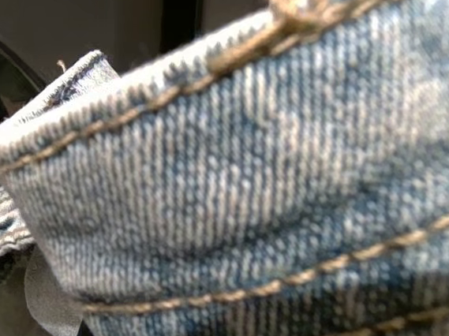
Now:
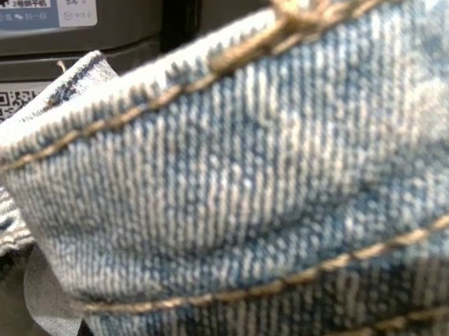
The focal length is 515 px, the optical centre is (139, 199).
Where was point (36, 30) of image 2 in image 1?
out of view
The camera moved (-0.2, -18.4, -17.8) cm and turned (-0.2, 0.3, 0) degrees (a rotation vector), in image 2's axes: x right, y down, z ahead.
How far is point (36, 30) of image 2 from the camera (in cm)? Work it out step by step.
Same point in image 1: out of view, so can't triangulate
Estimated depth ~ 40.1 cm
